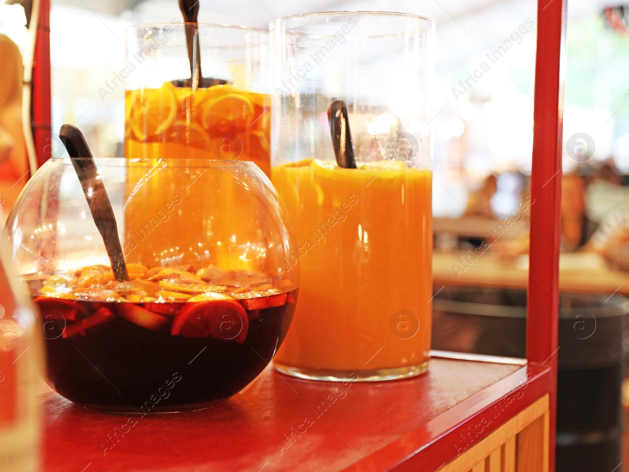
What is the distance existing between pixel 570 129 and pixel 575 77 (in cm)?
127

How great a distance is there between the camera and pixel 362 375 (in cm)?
63

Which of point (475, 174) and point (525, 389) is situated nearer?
point (525, 389)

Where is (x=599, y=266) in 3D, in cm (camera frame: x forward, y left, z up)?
(302, -126, -13)

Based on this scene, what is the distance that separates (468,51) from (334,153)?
763 centimetres

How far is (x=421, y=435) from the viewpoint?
1.53 feet

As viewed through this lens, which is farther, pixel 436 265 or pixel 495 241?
pixel 495 241

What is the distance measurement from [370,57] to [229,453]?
0.39 meters

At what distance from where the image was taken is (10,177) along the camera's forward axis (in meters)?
0.76

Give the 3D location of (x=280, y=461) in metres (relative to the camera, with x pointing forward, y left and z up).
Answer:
(0.42, 0.02, -0.14)

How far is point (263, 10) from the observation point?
5.73m

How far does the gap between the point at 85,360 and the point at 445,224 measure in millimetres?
4417

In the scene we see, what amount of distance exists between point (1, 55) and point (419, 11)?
600 cm

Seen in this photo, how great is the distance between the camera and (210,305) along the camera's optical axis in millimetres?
477

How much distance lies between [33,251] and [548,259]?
476mm

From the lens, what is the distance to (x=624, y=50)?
22.5 ft

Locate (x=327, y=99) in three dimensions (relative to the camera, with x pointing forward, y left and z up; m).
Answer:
(0.65, -0.01, 0.13)

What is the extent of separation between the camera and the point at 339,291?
2.08ft

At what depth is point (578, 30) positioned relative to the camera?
276 inches

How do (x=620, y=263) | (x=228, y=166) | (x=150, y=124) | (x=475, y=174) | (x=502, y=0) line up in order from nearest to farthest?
(x=228, y=166) < (x=150, y=124) < (x=620, y=263) < (x=502, y=0) < (x=475, y=174)

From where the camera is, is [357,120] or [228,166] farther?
[357,120]

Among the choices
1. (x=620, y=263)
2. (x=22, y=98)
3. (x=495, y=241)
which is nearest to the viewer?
(x=22, y=98)

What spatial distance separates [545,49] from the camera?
0.68 m
